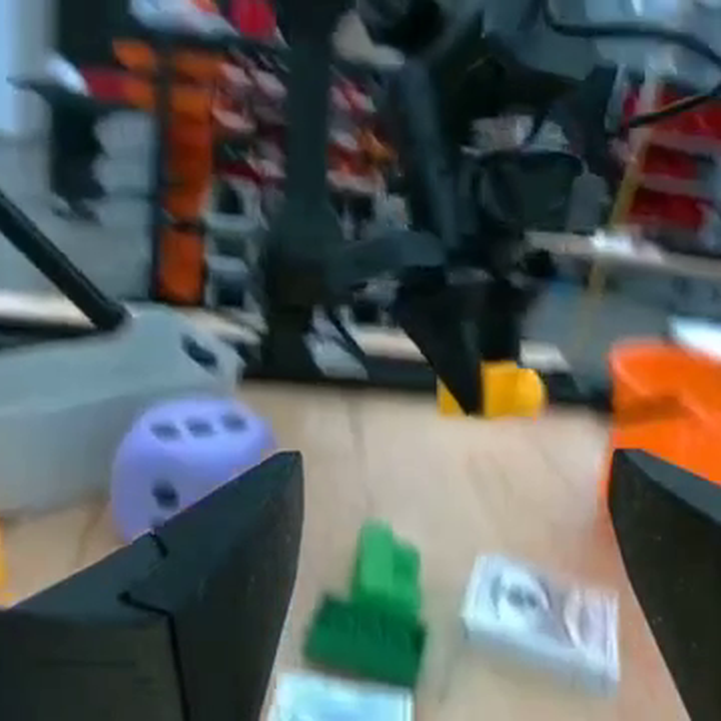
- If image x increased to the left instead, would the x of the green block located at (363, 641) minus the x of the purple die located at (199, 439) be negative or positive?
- negative
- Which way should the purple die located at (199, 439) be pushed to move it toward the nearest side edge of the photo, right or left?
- left
